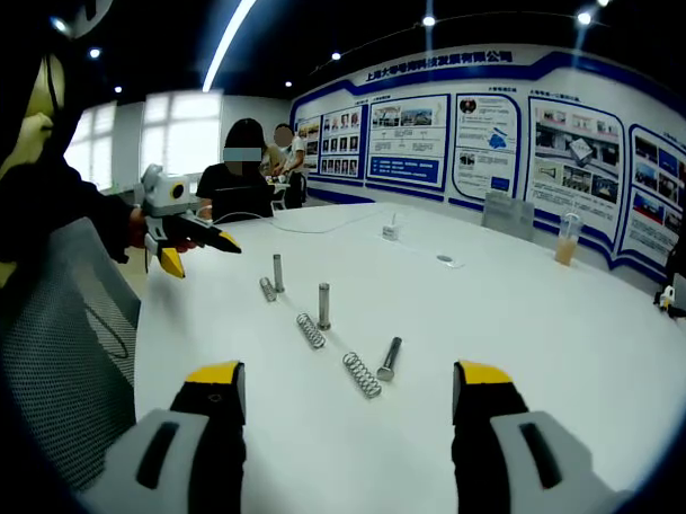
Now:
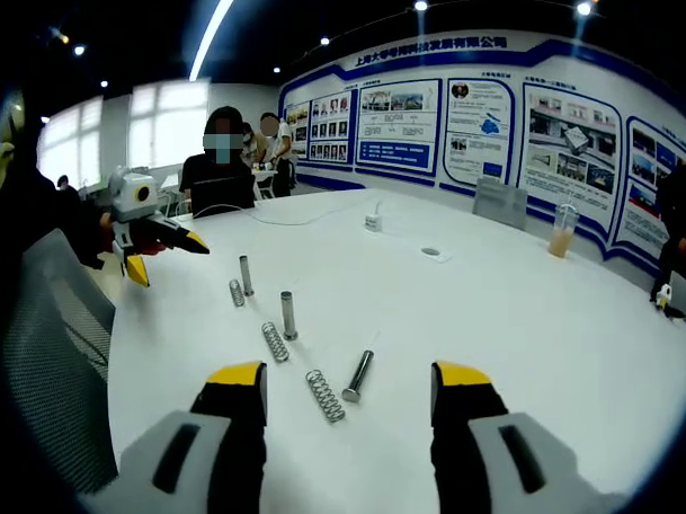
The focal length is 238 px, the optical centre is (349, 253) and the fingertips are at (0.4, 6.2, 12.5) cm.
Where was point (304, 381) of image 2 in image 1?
[341, 363]
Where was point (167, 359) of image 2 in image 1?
[196, 350]
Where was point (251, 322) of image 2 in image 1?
[284, 315]
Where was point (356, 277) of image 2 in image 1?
[379, 279]
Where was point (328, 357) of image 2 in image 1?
[359, 345]
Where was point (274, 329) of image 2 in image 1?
[309, 320]
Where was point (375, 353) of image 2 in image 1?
[402, 341]
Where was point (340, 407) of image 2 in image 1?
[377, 384]
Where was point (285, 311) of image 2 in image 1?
[321, 304]
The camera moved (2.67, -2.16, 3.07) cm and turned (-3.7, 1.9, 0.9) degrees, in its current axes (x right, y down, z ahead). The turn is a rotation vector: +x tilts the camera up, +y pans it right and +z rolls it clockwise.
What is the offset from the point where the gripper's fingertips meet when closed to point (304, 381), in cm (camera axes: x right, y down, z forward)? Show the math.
In image 1: (341, 363)
Lens distortion: too large to triangulate
Depth by eye ≈ 19.6 cm
Right of the camera ≈ -4.2 cm
Down from the camera ≈ 11.9 cm
From the fingertips = (right, down, depth) - fingertips = (-4.2, 11.9, 19.6) - (0.4, 6.2, 12.5) = (-4.6, 5.7, 7.1) cm
Between the fingers? no
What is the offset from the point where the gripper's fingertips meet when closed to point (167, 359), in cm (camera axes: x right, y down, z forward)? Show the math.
In image 1: (196, 350)
Lens distortion: too large to triangulate
Depth by eye ≈ 18.2 cm
Right of the camera ≈ -19.8 cm
Down from the camera ≈ 11.5 cm
From the fingertips = (right, down, depth) - fingertips = (-19.8, 11.5, 18.2) - (0.4, 6.2, 12.5) = (-20.2, 5.3, 5.7) cm
Between the fingers? no
